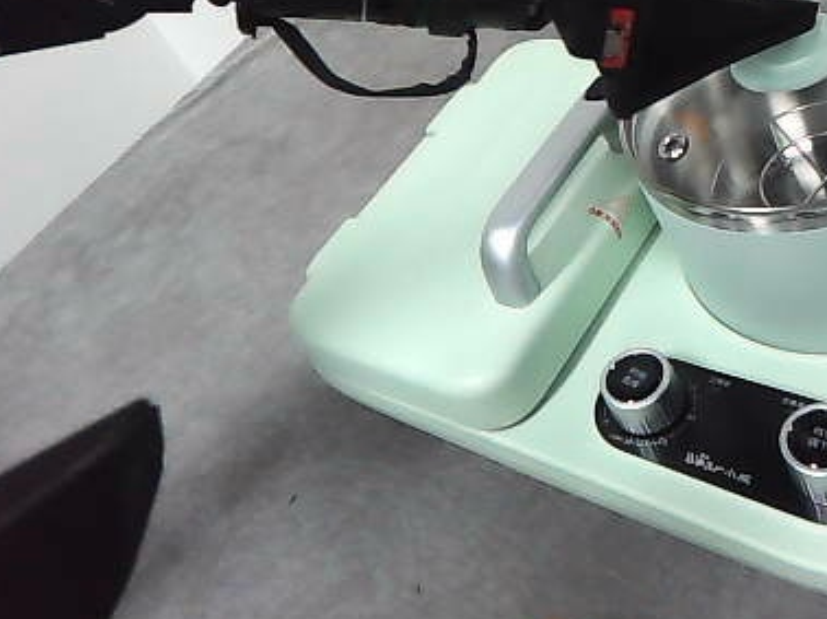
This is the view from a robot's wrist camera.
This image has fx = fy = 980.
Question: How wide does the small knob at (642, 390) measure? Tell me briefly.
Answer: Around 3.3 cm, I'd say.

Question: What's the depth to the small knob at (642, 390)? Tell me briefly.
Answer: Its depth is about 42.7 cm.

